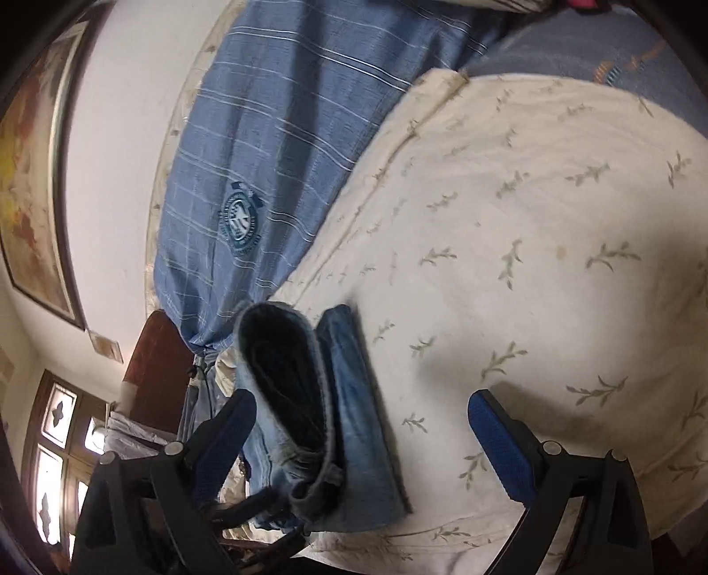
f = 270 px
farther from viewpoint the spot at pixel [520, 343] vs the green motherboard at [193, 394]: Green motherboard not found.
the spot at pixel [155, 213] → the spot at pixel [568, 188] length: 1133 millimetres.
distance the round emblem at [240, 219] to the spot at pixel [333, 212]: 226 millimetres.
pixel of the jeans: [345, 398]
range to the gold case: Not found.
